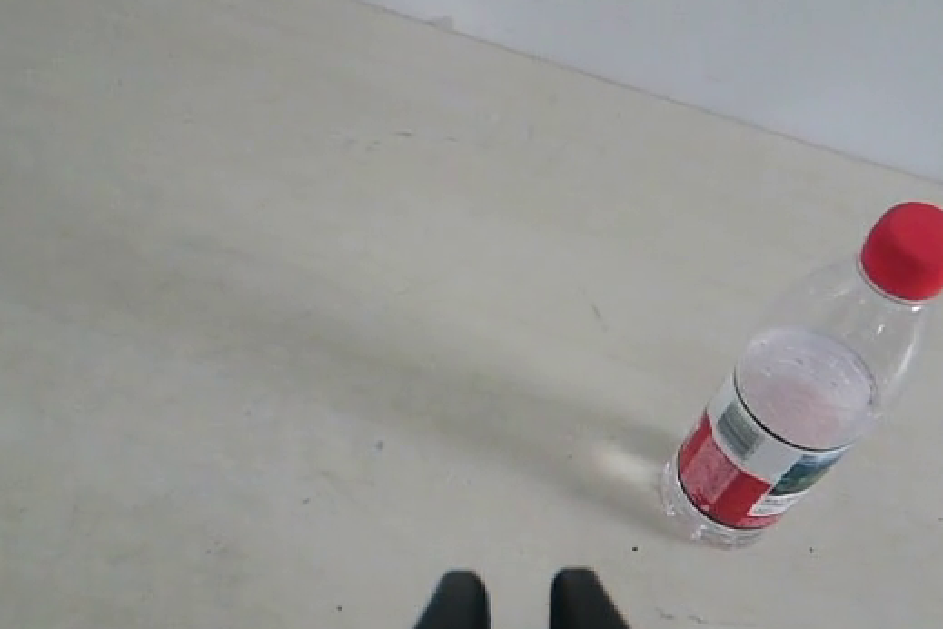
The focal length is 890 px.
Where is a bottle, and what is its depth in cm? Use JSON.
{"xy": [827, 362], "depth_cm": 36.2}
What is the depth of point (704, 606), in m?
0.468
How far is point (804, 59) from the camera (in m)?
0.616
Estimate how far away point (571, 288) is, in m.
0.570
